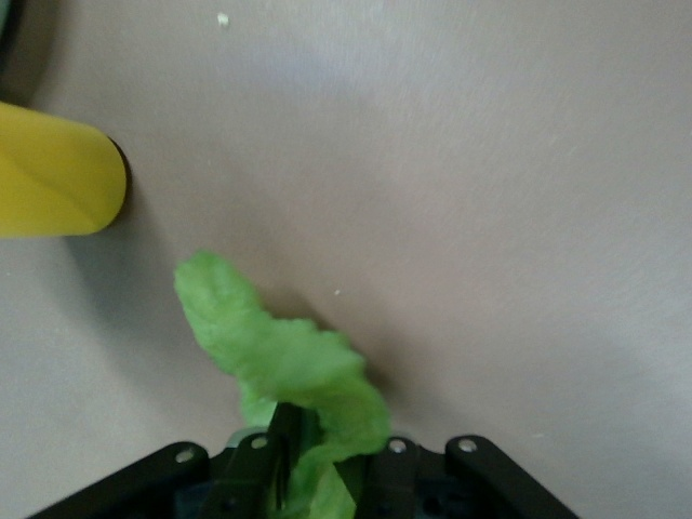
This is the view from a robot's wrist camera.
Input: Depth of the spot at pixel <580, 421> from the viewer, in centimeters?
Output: 14.7
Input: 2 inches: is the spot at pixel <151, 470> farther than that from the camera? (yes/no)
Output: Yes.
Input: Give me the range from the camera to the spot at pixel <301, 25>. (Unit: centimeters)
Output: 15.4
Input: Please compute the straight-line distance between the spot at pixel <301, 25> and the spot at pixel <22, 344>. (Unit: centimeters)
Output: 19.6
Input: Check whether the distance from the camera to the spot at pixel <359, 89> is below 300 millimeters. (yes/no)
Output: Yes.
